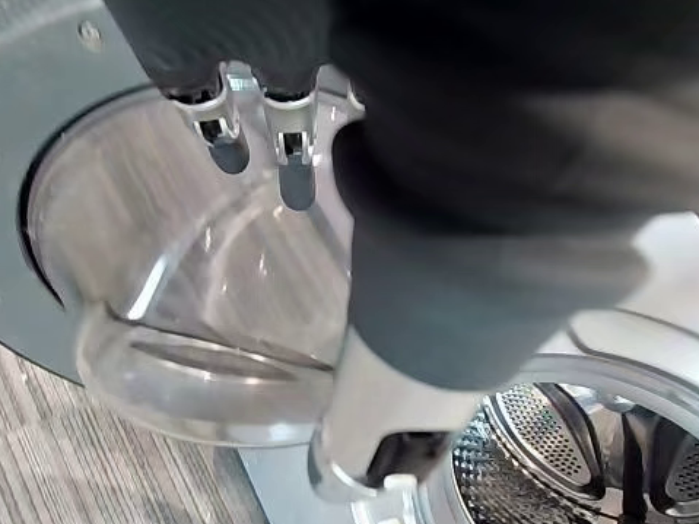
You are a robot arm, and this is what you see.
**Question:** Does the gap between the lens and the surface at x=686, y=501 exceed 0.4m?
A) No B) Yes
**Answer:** B

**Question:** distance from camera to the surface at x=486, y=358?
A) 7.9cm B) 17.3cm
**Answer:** A

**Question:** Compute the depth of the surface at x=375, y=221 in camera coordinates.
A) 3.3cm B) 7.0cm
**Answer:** B

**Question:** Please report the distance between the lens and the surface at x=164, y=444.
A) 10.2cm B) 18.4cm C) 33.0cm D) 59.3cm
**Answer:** D

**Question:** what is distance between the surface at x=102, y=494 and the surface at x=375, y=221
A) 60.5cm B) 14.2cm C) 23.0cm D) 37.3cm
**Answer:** A

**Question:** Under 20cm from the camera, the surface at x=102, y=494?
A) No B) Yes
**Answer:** A

